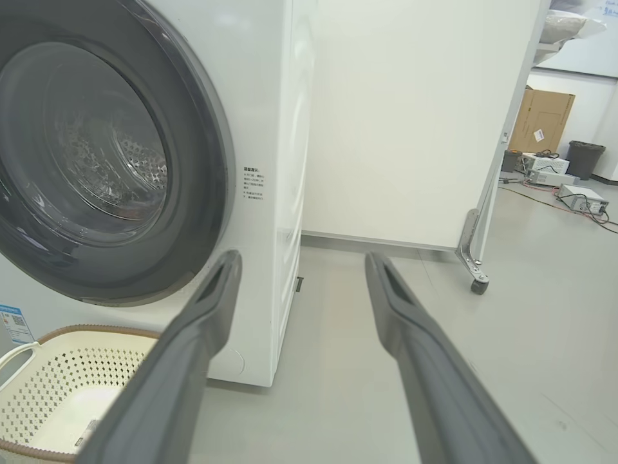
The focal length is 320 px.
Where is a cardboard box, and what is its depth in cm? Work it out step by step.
Pixel: (541, 121)
Edges: (532, 152), (550, 92)
Apparent size = √((550 - 532)² + (152 - 92)²) = 63 px
True size ≈ 43.9 cm
Distance = focal length · true size / apparent size = 320 · 43.9 / 63 = 223.0 cm
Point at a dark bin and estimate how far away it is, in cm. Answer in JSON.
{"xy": [584, 159], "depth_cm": 230.2}
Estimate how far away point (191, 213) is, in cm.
40.2
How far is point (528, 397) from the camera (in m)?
0.628
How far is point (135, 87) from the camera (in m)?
0.348
